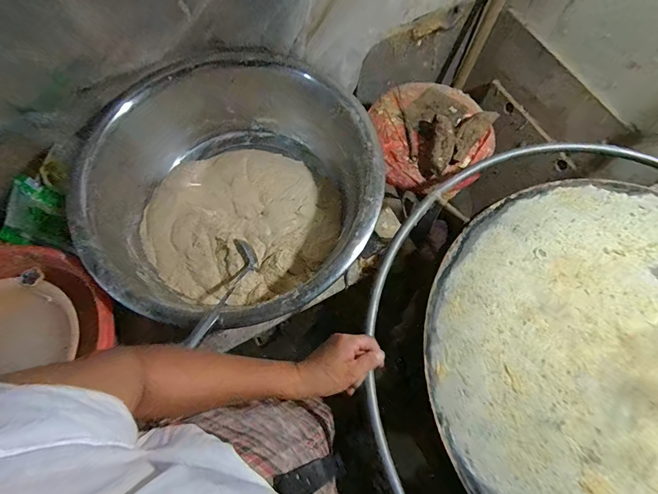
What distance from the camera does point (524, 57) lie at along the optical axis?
100.2 centimetres

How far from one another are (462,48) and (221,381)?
120.0 centimetres

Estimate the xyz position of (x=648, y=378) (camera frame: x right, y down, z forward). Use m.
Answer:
(0.476, 0.196, 0.512)

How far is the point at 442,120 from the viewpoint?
78.8 centimetres

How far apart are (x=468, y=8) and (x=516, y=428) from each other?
1087mm

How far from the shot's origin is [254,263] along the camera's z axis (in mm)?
719

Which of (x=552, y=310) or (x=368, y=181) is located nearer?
(x=552, y=310)

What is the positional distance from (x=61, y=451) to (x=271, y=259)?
0.564 m

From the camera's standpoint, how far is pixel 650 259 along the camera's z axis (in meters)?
0.578

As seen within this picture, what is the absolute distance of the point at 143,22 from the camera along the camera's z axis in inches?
26.25

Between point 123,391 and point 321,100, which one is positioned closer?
point 123,391

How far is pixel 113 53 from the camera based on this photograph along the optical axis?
0.680 metres

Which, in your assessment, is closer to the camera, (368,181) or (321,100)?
(368,181)

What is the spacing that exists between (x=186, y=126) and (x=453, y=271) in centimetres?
71.3

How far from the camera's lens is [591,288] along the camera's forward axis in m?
0.557

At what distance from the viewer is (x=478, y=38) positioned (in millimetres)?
1042

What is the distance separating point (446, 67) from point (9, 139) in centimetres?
121.5

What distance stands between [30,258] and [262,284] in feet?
1.478

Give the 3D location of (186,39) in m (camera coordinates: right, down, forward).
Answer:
(-0.302, -0.440, 0.725)

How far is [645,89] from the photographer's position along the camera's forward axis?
0.796 meters

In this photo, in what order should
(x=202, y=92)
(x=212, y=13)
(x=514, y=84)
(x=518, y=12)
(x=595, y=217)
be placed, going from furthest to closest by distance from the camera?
(x=514, y=84)
(x=518, y=12)
(x=202, y=92)
(x=212, y=13)
(x=595, y=217)

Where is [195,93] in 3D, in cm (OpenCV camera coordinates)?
(-31.9, -36.5, 81.5)

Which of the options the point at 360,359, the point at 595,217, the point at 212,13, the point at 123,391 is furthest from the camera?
the point at 212,13
